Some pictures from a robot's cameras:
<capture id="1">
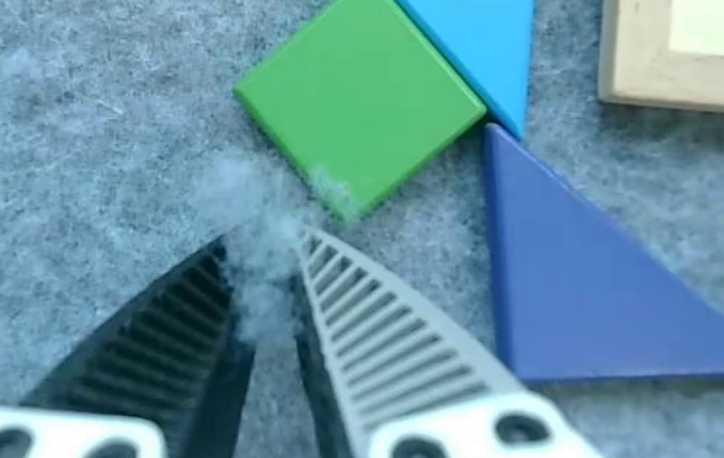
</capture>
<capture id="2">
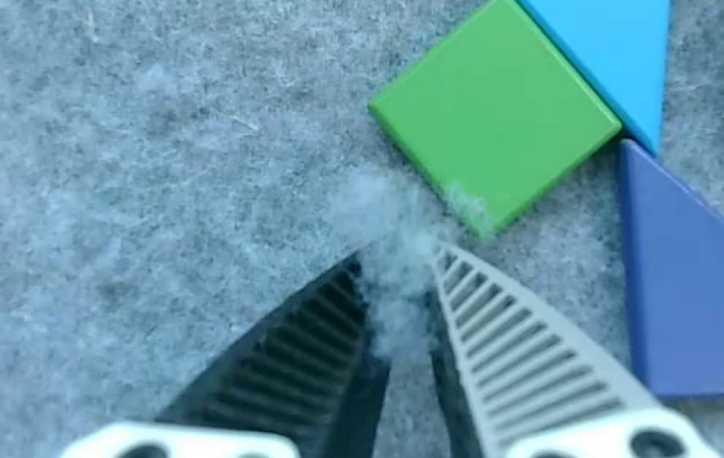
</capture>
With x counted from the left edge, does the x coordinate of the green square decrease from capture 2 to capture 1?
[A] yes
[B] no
A
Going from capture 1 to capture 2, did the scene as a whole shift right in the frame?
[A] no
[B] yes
B
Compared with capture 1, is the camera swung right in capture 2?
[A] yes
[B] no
B
